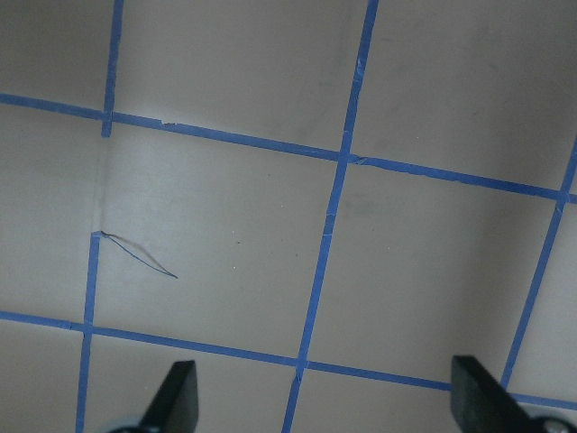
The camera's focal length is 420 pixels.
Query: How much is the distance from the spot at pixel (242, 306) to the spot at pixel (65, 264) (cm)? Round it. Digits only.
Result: 20
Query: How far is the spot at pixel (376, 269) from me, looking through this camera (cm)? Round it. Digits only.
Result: 46
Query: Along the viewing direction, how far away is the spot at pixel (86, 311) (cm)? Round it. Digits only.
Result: 47
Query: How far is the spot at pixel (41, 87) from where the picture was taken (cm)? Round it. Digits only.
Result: 42
